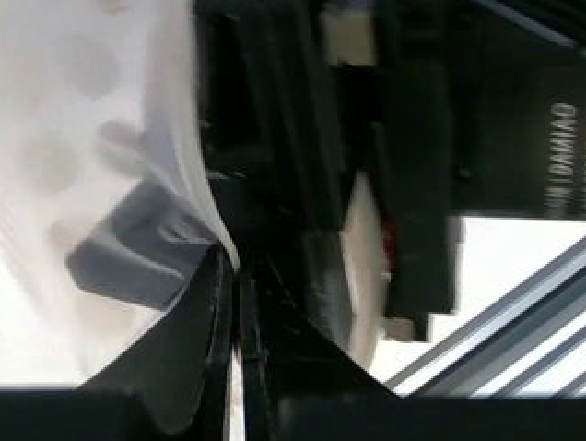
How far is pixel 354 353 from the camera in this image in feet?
0.507

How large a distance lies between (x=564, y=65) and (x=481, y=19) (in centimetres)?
1.6

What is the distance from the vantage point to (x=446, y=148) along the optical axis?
122 millimetres

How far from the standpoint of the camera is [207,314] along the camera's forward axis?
0.105 meters

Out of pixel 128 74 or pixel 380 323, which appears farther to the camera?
pixel 128 74

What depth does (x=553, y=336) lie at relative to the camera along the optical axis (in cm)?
42.5

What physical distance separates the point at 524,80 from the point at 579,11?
1.4 centimetres

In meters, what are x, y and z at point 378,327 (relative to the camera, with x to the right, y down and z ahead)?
(0.019, 0.023, 0.162)

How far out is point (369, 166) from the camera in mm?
138

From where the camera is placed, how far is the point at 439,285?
0.487ft

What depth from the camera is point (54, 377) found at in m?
0.323

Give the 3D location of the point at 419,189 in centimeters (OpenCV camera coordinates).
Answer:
(2.2, -0.6, 12.9)

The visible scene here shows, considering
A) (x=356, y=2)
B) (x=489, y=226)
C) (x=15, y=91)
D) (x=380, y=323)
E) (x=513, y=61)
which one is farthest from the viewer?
(x=489, y=226)

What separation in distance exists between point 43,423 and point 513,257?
38.5cm

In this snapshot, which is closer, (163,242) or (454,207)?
(454,207)

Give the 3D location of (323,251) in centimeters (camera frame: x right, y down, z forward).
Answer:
(0.6, 0.6, 13.6)

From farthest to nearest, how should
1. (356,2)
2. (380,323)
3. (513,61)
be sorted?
(380,323) > (513,61) > (356,2)

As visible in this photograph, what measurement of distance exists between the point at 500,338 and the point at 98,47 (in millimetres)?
270

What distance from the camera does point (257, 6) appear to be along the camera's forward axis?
0.323 feet

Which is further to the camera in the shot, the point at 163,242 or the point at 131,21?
the point at 131,21

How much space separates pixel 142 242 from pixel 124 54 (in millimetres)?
136

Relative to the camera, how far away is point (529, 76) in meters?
0.123
